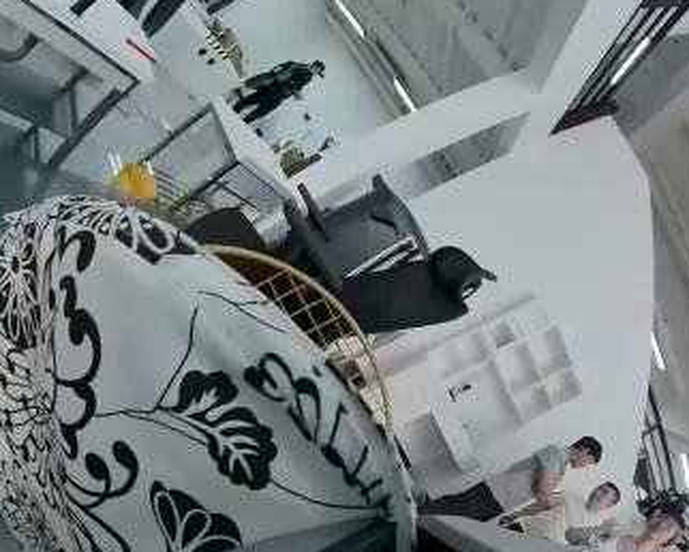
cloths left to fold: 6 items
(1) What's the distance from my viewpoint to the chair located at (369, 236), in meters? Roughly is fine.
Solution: 1.6 meters
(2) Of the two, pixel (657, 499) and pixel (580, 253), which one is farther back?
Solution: pixel (657, 499)
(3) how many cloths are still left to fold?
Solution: 6 items
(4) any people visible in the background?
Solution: Yes, there are people in the background.
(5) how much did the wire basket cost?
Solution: Can't tell the basket's price from a photo.
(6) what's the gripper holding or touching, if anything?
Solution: looks like black-and-white patterned fabric
